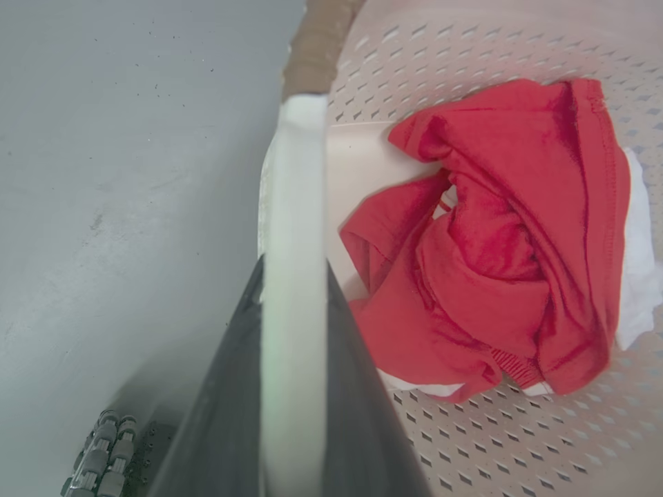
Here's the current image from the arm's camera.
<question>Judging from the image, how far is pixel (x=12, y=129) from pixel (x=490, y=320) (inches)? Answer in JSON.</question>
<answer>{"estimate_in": 14.2}</answer>
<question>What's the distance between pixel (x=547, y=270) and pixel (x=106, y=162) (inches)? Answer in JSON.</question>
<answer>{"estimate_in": 12.4}</answer>
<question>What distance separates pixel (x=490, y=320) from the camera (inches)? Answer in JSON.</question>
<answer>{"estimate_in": 8.8}</answer>
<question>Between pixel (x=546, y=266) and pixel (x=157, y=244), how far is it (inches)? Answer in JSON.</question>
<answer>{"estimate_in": 10.7}</answer>
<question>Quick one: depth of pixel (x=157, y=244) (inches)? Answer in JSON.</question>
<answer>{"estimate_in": 9.9}</answer>
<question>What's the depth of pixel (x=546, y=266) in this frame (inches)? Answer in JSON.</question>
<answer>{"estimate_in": 8.8}</answer>
